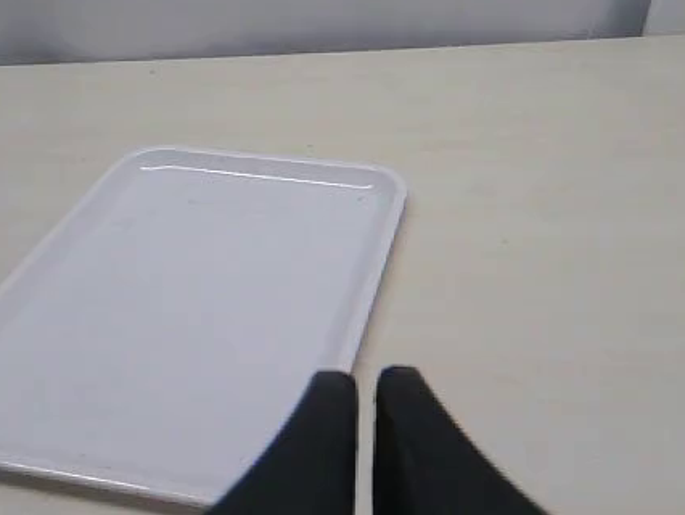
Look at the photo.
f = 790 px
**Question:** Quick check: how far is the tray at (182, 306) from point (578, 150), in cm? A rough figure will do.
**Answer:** 29

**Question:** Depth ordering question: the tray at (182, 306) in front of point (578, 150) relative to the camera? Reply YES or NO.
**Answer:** YES

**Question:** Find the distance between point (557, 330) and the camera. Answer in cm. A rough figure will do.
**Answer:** 40

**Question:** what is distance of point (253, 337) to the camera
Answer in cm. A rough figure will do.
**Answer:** 40

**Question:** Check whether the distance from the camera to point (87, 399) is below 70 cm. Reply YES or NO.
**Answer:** YES

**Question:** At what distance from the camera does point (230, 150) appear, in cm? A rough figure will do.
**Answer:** 56

